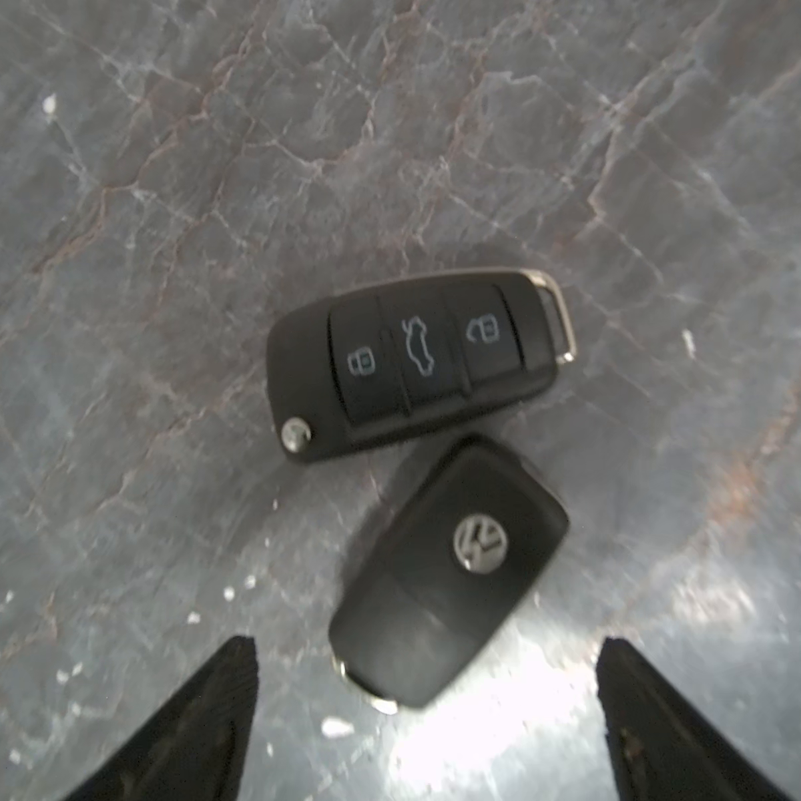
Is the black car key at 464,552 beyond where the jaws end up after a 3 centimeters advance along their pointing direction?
No.
